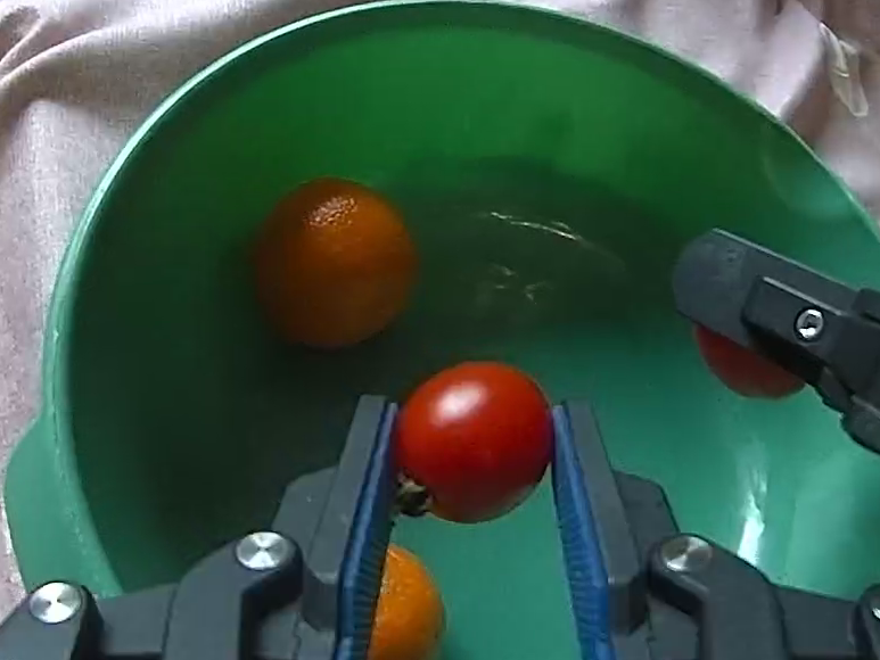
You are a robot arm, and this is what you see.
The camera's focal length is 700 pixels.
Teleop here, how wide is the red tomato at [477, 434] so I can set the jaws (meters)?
Best guess: 0.025 m.

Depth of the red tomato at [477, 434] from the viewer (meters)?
Maybe 0.106 m.

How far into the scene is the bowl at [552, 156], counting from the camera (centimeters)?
Roughly 22.5 cm from the viewpoint.

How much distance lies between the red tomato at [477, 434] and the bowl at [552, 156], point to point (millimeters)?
Around 134 mm.

